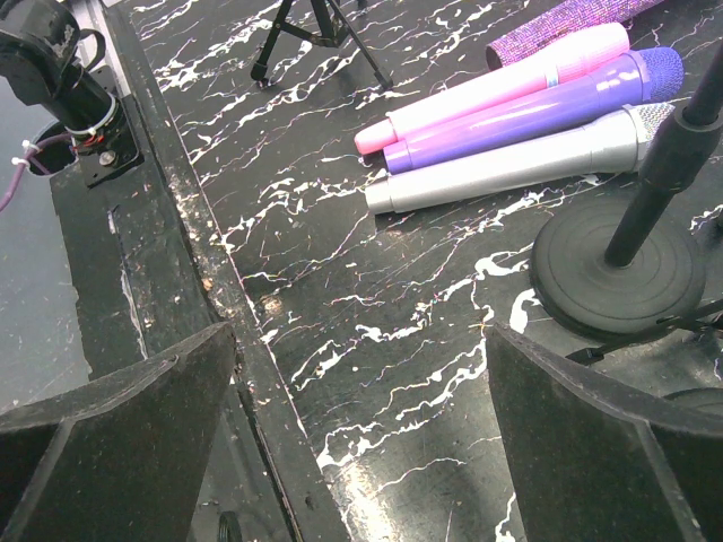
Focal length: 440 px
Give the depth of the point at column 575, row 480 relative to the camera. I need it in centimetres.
8.7
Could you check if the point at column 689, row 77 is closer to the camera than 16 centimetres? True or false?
False
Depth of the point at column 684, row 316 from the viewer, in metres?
0.268
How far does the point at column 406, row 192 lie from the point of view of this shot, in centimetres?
35.4
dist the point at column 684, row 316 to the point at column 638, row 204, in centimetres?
8.3
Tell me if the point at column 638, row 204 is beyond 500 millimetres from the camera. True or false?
False
